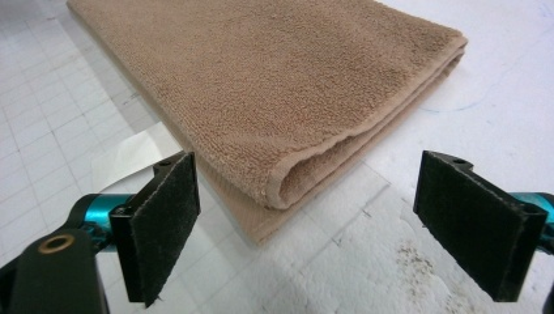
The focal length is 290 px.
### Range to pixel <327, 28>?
It's about 0.211 m away.

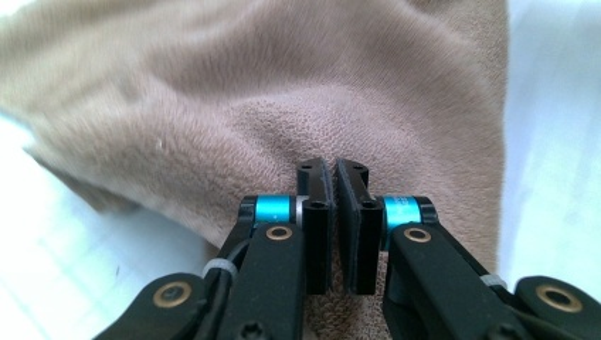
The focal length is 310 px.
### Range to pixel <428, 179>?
It's about 0.132 m away.

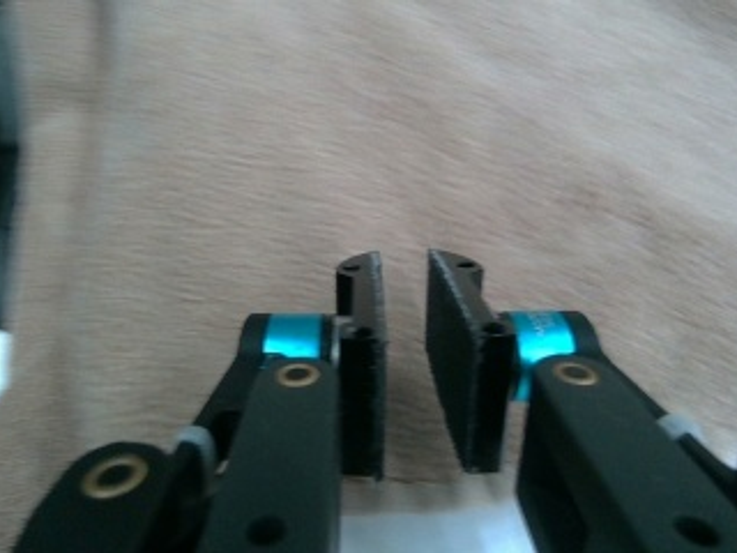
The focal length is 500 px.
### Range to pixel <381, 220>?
It's about 0.163 m away.

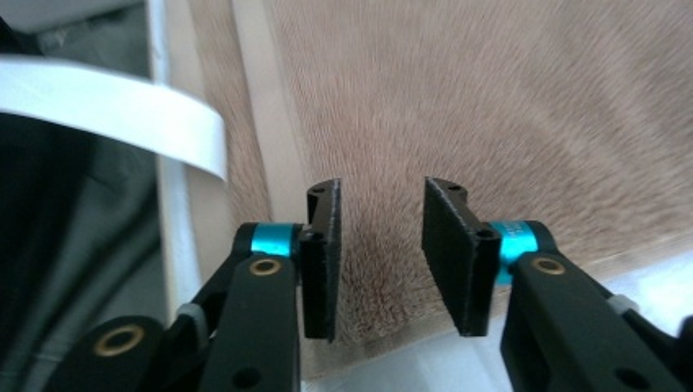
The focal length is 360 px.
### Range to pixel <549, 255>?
It's about 0.071 m away.

